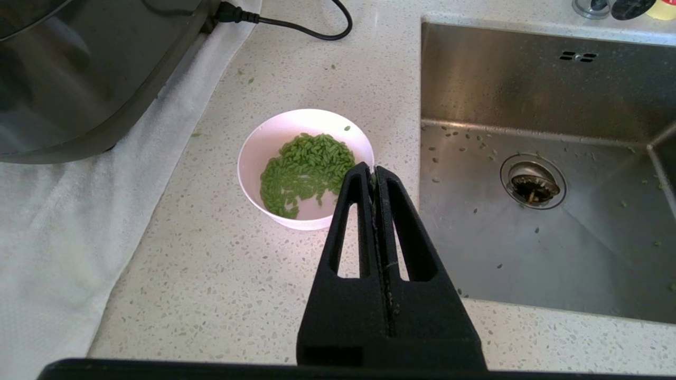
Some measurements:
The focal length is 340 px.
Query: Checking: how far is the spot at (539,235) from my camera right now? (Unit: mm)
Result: 560mm.
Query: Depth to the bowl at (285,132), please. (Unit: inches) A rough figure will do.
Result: 13in.
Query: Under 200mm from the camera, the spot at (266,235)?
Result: No.
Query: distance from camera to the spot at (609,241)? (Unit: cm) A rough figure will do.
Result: 55cm.
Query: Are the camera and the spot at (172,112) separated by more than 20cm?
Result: Yes.
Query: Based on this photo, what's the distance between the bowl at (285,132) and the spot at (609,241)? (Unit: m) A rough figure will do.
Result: 0.56m.
